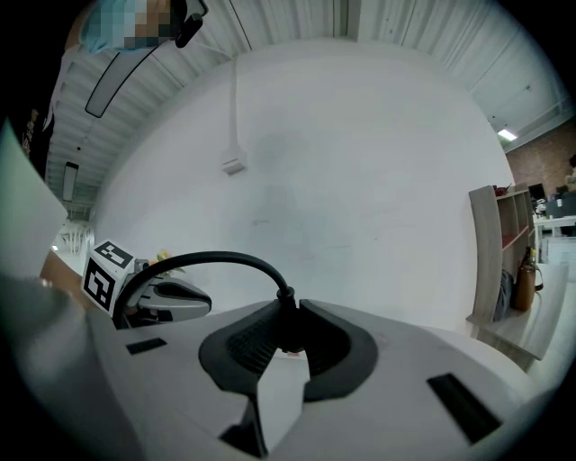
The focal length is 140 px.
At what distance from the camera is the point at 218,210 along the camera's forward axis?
0.52 m

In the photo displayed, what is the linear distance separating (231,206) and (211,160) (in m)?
0.27

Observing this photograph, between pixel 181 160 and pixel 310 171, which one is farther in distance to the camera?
pixel 181 160

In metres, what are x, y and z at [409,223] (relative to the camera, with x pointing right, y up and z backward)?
(0.436, 0.024, -0.396)

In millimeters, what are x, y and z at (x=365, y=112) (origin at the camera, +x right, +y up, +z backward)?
(340, 524, -444)

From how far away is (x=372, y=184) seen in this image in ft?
1.41

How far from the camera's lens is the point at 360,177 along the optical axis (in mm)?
438

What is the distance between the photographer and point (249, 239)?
49.1cm

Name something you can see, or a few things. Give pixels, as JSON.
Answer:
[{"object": "small black plug", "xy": [285, 334]}]

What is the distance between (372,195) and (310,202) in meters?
0.22

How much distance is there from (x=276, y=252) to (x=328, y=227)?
19.7cm

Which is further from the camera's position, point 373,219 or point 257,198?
point 257,198

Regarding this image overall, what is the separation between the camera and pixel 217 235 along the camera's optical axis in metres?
0.52

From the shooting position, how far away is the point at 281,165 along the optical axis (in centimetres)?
48.9

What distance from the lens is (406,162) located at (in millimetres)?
407

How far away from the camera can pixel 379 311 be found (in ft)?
1.29

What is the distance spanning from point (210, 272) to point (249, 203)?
334mm

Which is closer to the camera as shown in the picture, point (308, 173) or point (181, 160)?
point (308, 173)
